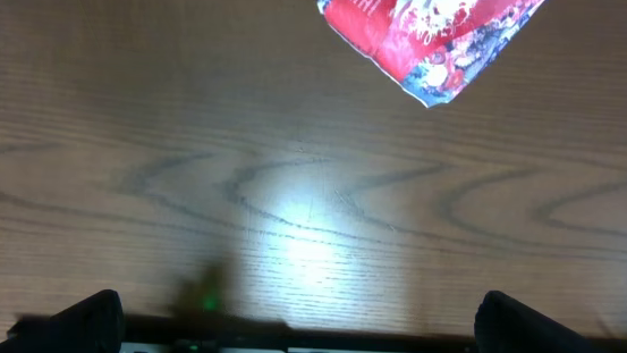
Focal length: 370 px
Compare the spot at pixel 340,65 with the spot at pixel 475,309: which one is closer to the camera? -> spot at pixel 340,65
Depth reading at the spot at pixel 43,47? Use inches. Round it. -> 12
Between the spot at pixel 79,2 and the spot at pixel 564,218, which is nearer the lens? -> spot at pixel 79,2
please estimate depth for the spot at pixel 585,15
Use inches. Round it. -> 12
Need depth of the spot at pixel 135,33 from the camera. Use inches. Round it. -> 12
